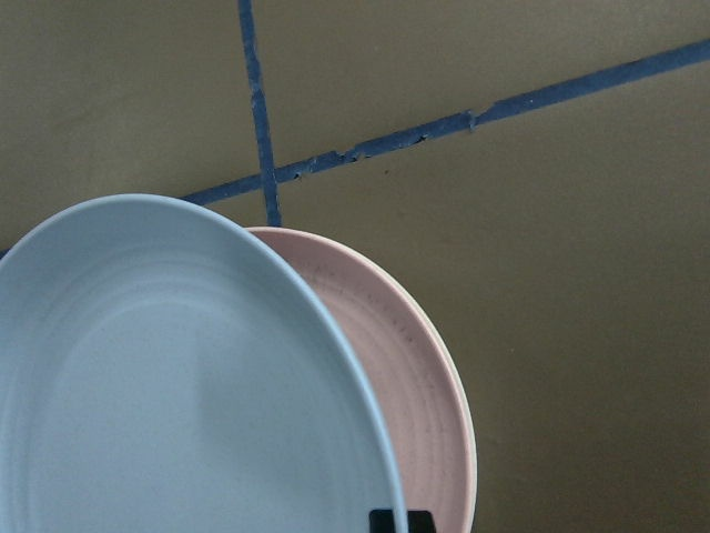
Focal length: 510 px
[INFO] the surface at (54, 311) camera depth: 21 cm
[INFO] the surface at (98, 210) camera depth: 19 cm
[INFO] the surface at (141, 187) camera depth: 35 cm
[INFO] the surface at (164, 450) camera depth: 20 cm
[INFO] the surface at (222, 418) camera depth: 19 cm
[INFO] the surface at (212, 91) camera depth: 34 cm
